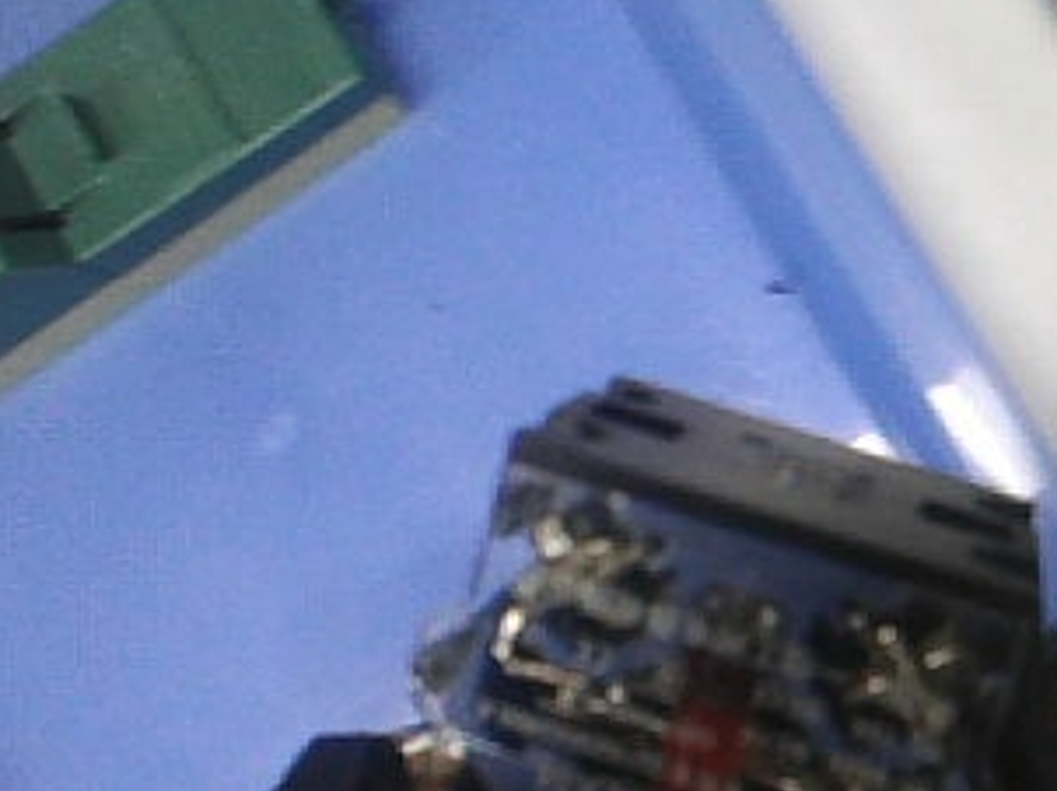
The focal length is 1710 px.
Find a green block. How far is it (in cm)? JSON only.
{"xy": [1, 215], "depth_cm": 33.1}
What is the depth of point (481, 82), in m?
0.363
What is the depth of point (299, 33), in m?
0.339
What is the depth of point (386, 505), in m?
0.361
